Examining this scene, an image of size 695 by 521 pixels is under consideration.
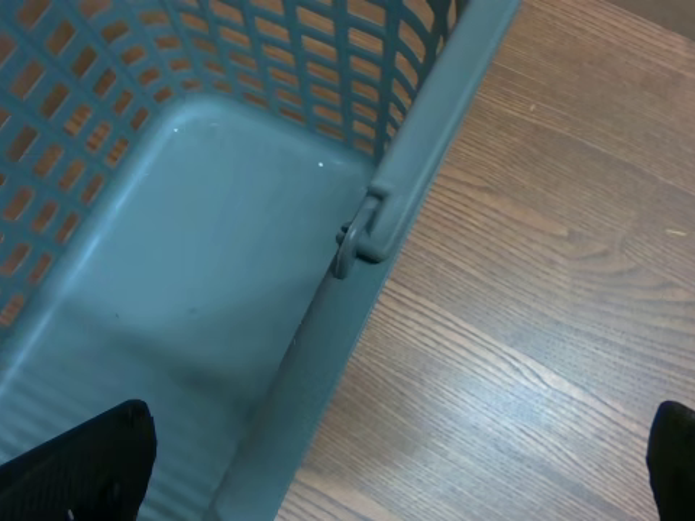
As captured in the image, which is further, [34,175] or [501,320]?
[501,320]

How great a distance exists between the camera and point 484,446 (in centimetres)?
37.2

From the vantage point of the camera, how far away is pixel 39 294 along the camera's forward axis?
397 millimetres

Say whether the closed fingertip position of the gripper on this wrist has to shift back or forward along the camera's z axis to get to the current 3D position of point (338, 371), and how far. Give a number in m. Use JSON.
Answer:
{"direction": "forward", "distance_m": 0.037}

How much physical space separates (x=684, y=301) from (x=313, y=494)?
1.171 ft

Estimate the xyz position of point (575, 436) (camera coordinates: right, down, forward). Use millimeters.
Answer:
(187, 145, 366)

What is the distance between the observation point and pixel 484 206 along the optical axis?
426 millimetres

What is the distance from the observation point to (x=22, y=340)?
39.7cm

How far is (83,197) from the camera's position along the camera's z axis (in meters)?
0.401

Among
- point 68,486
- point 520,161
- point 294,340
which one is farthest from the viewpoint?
point 520,161

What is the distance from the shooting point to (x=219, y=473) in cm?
36.3

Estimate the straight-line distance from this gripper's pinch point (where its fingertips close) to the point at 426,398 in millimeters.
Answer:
308

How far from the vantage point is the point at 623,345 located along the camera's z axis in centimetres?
38.1

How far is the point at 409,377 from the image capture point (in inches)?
15.45

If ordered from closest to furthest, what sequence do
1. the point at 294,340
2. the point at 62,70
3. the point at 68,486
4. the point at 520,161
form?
the point at 68,486 → the point at 294,340 → the point at 62,70 → the point at 520,161

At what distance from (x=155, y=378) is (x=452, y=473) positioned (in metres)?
0.248

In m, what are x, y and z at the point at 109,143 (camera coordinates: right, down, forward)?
(-0.192, -0.095, 0.403)

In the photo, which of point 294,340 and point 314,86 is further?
point 314,86

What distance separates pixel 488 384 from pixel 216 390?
0.723 feet

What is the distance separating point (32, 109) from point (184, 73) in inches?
4.78

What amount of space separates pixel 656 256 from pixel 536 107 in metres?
0.182

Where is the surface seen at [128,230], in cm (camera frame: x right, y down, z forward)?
(-18.5, -2.5, 42.0)

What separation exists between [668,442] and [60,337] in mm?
432

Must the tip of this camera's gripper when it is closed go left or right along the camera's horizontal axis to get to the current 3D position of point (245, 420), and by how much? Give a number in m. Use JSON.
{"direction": "left", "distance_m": 0.087}

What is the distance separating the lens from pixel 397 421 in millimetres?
384

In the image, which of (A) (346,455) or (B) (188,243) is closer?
(A) (346,455)

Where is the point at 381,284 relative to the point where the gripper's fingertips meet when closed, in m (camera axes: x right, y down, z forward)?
(0.001, -0.027, 0.043)
